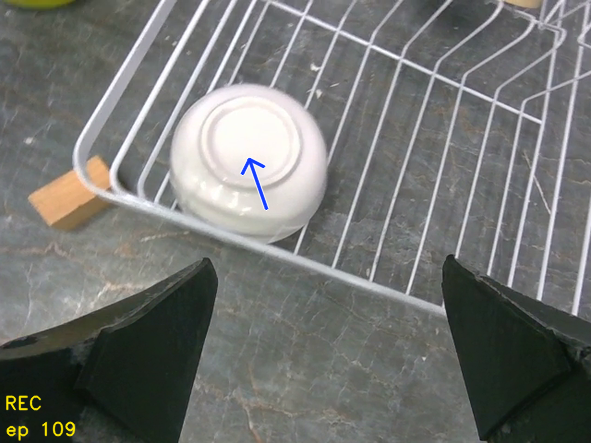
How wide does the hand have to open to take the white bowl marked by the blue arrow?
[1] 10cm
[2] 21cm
[1] 10cm
